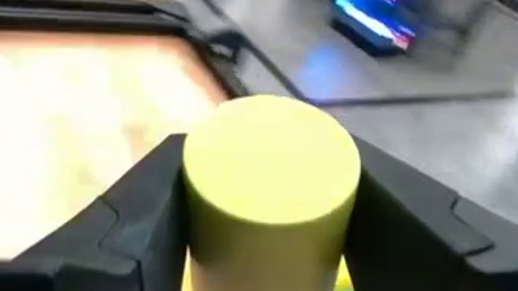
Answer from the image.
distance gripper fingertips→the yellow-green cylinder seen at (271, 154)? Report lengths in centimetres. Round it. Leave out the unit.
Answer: 3
